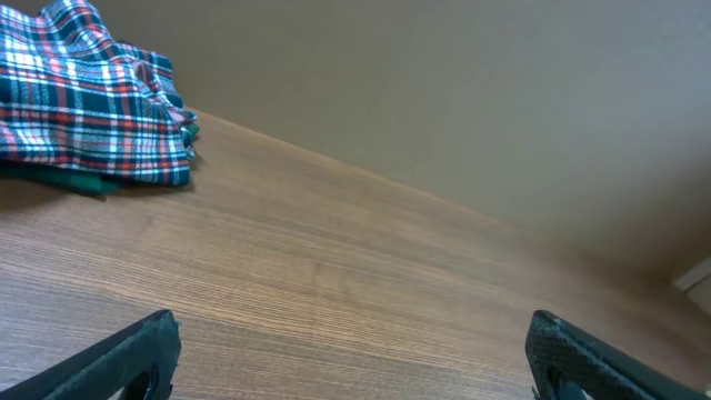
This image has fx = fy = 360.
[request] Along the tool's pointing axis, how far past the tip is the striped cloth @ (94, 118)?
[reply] Approximately 24.0 cm
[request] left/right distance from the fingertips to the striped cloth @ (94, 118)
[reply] 22.8 cm left
